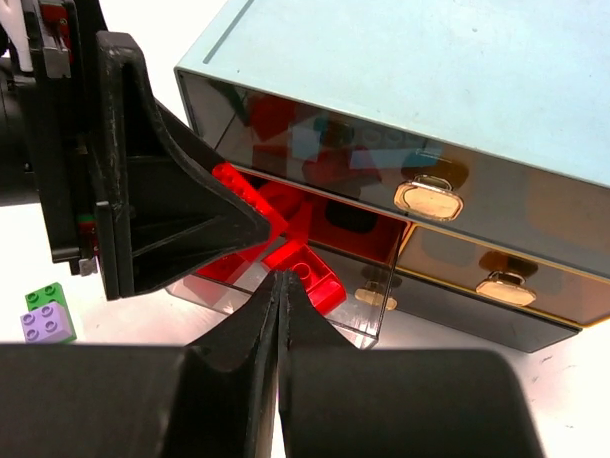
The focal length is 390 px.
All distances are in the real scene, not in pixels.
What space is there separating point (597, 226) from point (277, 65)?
207mm

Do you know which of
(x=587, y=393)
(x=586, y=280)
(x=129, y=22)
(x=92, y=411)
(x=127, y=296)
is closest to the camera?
(x=92, y=411)

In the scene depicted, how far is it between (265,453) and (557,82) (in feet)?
0.87

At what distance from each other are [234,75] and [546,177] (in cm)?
18.0

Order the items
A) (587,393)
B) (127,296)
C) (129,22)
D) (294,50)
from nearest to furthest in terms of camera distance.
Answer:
(127,296) → (294,50) → (587,393) → (129,22)

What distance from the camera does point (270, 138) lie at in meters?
0.25

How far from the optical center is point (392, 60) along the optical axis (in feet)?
0.79

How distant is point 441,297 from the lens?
1.131ft

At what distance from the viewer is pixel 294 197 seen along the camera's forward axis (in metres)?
0.34

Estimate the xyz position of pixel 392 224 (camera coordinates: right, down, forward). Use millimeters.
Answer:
(76, -4, 341)

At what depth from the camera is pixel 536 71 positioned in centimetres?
24.5

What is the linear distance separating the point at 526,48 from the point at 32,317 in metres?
0.45

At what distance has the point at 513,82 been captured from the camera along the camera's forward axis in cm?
23.8

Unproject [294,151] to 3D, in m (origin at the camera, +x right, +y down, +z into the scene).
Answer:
(-0.007, -0.050, 0.255)

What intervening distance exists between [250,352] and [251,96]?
0.604 ft

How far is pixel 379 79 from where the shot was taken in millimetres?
231

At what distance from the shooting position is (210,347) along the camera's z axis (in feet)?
0.25

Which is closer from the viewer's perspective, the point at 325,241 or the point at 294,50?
the point at 294,50

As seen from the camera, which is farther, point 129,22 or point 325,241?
point 129,22

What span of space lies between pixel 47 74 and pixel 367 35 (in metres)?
0.19

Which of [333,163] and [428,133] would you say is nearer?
[428,133]

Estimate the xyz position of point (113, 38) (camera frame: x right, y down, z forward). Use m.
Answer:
(-0.056, -0.055, 0.113)

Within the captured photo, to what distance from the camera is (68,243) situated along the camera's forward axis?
15.3 centimetres
